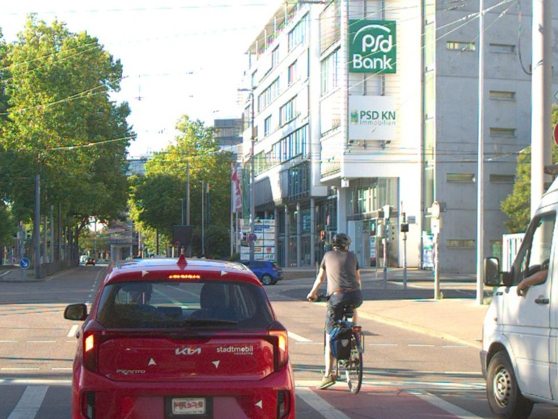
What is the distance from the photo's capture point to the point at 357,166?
227ft

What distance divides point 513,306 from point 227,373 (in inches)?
158

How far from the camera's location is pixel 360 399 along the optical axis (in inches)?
404

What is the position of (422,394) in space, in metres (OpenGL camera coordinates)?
(1.64, -2.03, -10.78)

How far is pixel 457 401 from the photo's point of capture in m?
10.4

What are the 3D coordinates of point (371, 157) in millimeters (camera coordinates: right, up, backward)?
(6730, 3615, -69333)

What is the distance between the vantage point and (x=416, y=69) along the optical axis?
70.3m

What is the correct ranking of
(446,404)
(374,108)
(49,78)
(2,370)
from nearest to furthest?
(446,404) → (2,370) → (49,78) → (374,108)

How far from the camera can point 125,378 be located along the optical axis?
6205 millimetres

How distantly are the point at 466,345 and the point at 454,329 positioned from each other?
2185 mm

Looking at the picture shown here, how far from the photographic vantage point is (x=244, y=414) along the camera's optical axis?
6.27m

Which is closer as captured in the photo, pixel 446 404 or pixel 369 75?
pixel 446 404

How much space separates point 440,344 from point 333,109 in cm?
5168

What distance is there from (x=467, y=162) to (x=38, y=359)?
2158 inches

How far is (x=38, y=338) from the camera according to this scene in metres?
16.7

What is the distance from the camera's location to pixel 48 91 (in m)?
63.2

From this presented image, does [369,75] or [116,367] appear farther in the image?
[369,75]

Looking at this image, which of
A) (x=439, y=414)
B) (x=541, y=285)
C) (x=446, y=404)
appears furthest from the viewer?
(x=446, y=404)

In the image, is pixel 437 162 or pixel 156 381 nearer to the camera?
pixel 156 381

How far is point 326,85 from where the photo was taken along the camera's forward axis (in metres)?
78.1

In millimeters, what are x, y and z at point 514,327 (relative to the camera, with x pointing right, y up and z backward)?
(2291, -1097, -9241)

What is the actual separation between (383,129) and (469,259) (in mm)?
11113

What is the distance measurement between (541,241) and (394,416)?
7.04ft
